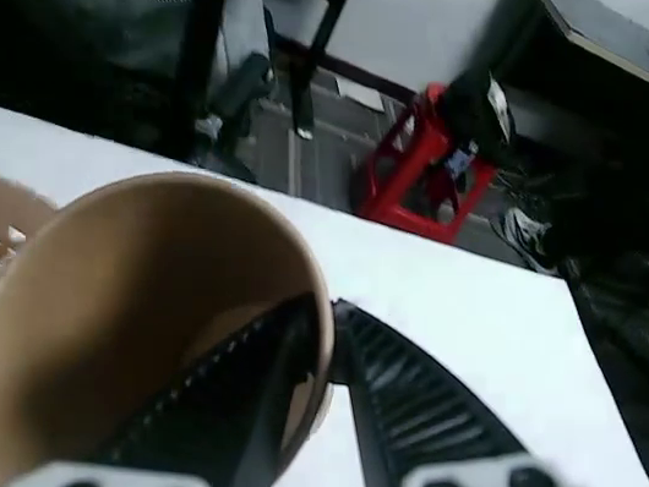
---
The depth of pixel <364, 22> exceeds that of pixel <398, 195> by 0.43 m.
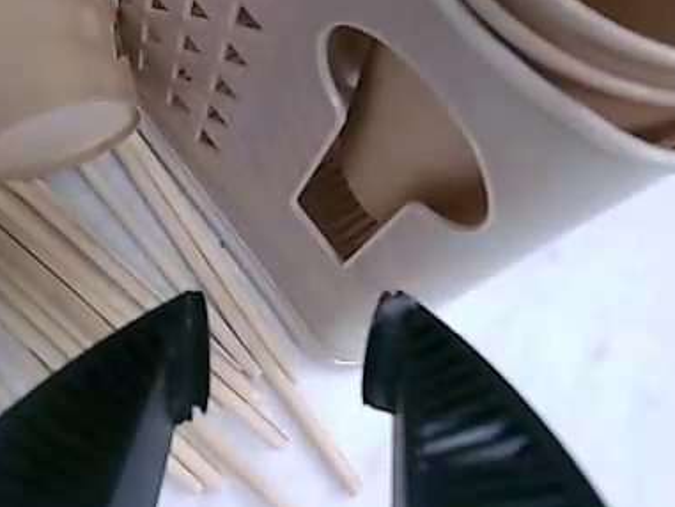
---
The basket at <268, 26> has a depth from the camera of 0.18 m.
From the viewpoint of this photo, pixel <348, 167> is 0.19 m away.
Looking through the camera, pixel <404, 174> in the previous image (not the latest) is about 1.54 m away.
